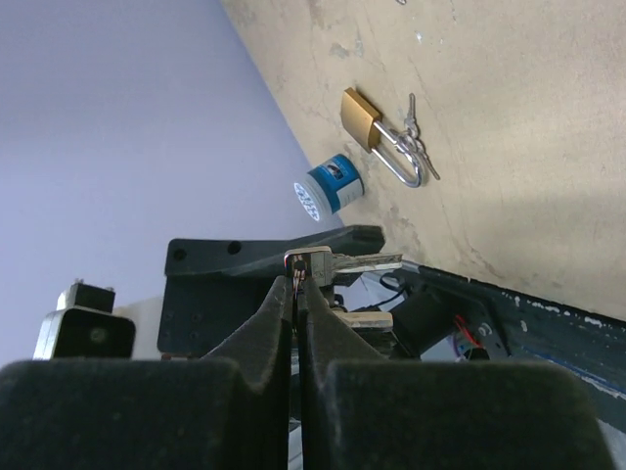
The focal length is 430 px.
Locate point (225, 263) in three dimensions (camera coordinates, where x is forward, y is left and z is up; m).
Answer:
(0.215, 0.045, -0.015)

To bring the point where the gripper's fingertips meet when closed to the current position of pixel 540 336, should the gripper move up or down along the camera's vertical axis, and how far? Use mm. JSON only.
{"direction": "down", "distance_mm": 71}

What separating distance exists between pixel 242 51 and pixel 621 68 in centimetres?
60.7

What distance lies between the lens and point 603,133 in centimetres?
22.1

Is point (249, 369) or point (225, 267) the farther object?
point (225, 267)

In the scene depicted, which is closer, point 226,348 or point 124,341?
point 226,348

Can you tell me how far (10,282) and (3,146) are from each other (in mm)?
206

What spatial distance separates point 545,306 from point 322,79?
32.2cm

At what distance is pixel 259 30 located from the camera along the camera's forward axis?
56.8cm

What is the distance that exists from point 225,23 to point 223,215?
311 mm

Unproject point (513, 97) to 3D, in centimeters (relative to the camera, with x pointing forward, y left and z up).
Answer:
(25.9, -12.0, 8.3)

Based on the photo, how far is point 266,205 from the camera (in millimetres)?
732

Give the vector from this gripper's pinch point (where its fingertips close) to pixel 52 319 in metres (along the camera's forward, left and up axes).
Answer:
(0.063, 0.128, -0.026)

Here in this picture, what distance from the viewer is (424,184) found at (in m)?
0.41

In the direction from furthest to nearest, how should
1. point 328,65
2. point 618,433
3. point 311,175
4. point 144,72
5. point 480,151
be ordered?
point 144,72, point 311,175, point 328,65, point 618,433, point 480,151

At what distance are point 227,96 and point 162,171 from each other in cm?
16.3

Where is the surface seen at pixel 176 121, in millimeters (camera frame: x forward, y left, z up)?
(681, 221, 182)

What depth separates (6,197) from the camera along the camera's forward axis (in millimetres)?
623

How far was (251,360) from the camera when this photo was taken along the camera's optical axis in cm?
7.7

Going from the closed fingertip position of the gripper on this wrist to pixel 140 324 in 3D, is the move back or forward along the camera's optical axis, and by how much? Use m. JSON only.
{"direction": "forward", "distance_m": 0.091}

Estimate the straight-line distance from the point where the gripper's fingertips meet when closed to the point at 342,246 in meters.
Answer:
0.03

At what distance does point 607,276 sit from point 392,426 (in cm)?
30.1

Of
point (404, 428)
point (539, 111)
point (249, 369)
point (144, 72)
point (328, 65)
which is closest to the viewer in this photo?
point (404, 428)

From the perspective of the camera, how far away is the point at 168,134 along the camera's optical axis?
0.68m

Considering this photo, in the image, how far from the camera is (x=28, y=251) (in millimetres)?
637

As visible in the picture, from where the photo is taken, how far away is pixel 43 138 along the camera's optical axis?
631 mm

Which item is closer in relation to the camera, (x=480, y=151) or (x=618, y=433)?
(x=480, y=151)
